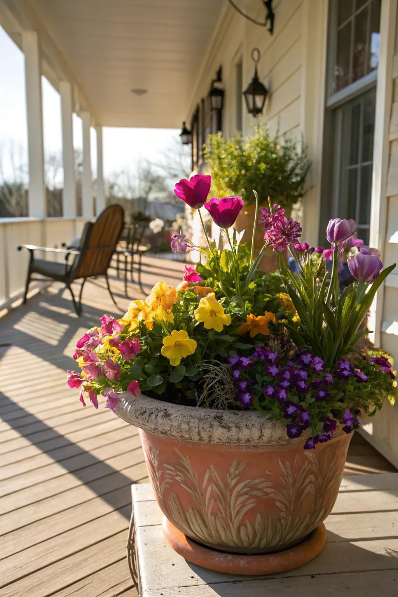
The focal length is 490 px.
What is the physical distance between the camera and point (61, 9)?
18.9 ft

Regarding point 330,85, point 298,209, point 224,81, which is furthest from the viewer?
point 224,81

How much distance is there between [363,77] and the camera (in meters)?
2.48

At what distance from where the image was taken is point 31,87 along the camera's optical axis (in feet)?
20.1

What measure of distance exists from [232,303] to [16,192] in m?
20.3

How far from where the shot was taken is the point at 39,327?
4203 mm

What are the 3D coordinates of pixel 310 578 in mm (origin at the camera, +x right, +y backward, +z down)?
(236, -1039, 593)

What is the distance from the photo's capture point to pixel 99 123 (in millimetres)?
12523

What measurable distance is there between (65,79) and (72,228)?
96.3 inches

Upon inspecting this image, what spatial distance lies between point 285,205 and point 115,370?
2.27 meters

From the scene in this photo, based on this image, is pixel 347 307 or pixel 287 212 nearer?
pixel 347 307

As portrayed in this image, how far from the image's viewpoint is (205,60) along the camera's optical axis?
7559mm

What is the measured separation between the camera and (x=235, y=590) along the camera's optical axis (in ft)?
3.26

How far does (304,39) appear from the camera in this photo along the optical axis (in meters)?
3.06

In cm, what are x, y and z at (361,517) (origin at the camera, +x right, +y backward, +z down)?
(43, -131, 58)

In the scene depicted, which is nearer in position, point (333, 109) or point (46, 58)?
point (333, 109)

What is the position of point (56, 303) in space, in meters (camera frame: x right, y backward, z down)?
(-1.55, -5.33, 0.06)

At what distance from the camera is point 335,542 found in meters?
1.18

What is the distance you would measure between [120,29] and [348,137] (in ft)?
15.1

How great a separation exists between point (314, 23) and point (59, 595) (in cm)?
319

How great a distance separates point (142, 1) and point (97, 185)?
25.7 ft

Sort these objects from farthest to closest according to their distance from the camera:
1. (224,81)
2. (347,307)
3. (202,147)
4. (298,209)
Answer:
(202,147) → (224,81) → (298,209) → (347,307)

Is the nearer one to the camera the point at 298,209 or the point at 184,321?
the point at 184,321
